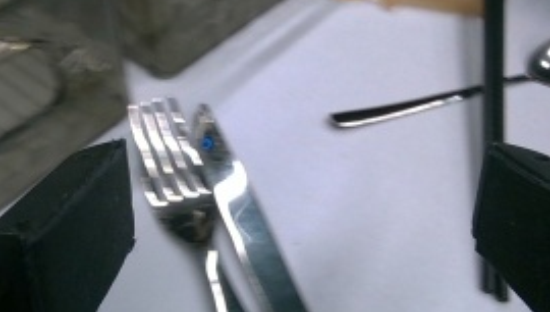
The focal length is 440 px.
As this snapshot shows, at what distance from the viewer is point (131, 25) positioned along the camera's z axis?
209mm

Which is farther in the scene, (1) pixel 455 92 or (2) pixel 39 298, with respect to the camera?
(1) pixel 455 92

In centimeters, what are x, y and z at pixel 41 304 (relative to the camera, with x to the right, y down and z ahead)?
(-3.5, 2.2, 6.6)

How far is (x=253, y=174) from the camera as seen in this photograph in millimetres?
194

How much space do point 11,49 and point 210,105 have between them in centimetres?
9.8

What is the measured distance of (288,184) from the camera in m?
0.193

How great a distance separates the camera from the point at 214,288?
0.513 feet

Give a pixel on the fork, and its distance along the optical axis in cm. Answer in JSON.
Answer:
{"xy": [174, 172], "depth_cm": 18.5}

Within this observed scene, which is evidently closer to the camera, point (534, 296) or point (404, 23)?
point (534, 296)

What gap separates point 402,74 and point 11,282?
225 mm

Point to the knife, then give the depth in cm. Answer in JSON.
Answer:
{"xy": [241, 206], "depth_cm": 17.7}

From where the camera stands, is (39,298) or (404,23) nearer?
(39,298)

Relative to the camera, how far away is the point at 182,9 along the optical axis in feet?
0.660

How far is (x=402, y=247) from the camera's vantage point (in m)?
0.180

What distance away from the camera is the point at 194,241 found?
169mm

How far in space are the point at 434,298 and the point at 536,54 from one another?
177mm

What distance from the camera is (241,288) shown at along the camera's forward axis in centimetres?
16.2

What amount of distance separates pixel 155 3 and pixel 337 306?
14.5cm

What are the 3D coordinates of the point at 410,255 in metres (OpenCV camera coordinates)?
(0.054, 0.039, 0.178)
